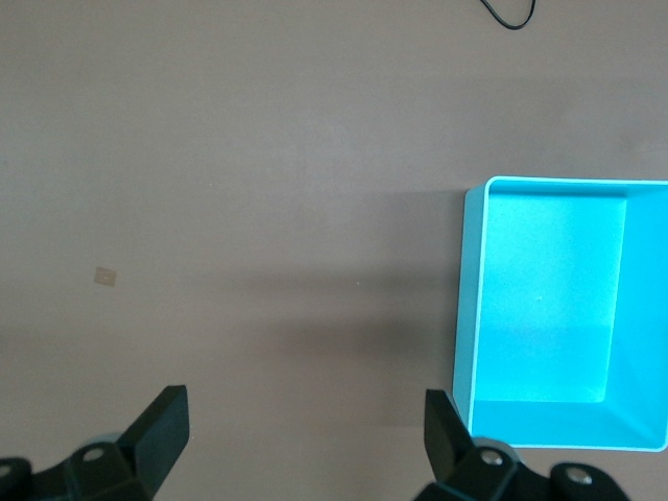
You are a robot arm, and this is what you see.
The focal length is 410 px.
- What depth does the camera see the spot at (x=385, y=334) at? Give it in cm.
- 56.9 cm
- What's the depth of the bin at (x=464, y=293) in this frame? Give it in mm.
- 531 mm
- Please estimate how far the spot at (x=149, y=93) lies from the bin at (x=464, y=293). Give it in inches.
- 19.5 in
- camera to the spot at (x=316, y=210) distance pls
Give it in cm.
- 55.0 cm
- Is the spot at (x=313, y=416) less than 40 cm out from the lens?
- no
